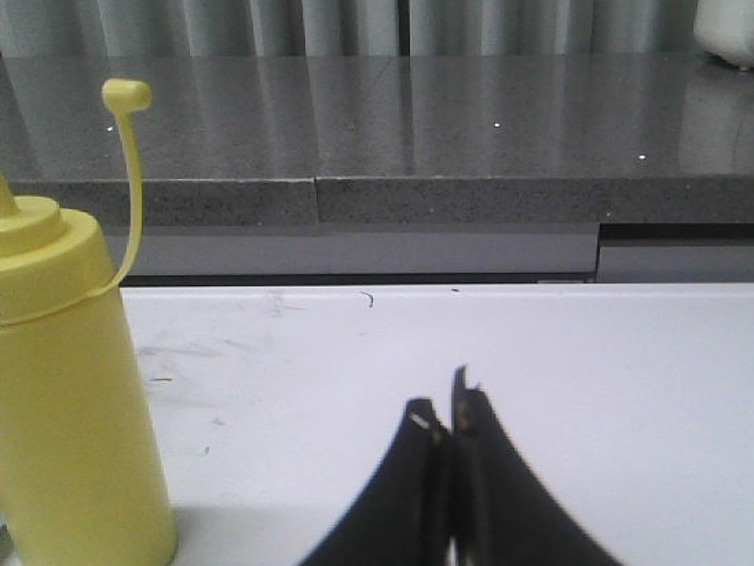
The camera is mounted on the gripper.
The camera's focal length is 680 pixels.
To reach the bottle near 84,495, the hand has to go left.
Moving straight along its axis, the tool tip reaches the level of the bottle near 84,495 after 5 inches.
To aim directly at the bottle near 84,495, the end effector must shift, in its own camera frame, down.
